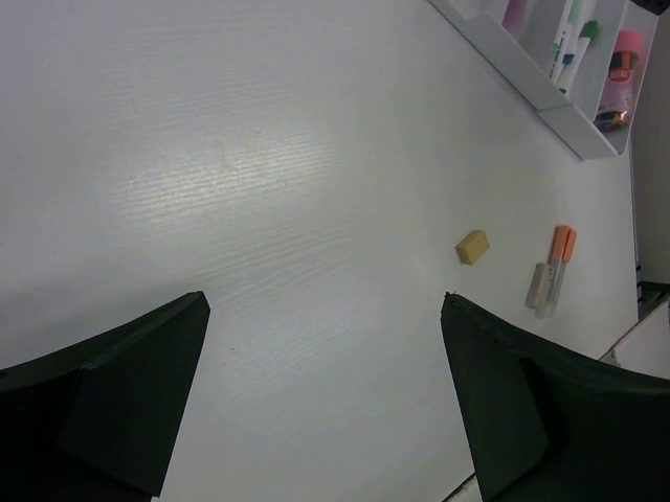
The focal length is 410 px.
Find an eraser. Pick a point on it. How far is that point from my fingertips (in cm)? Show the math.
Where the fingertips would meet: pixel (320, 302), depth ~ 14.9 cm
Eraser: pixel (472, 246), depth ~ 41.1 cm
Forward = object depth - fingertip depth = 41.1 - 14.9 = 26.2 cm
Right of the fingertips ~ 14.1 cm
Down from the fingertips ~ -2.4 cm
Distance = sqrt(forward**2 + right**2 + down**2) = sqrt(26.2**2 + 14.1**2 + (-2.4)**2) = 29.8 cm
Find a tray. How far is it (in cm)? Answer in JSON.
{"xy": [523, 78], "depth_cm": 42.7}
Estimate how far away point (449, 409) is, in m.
0.426
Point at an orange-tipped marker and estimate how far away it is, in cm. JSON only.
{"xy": [560, 256], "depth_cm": 50.2}
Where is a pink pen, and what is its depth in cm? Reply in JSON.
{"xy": [623, 68], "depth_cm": 50.3}
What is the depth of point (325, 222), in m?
0.325
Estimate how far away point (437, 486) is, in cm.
42.4
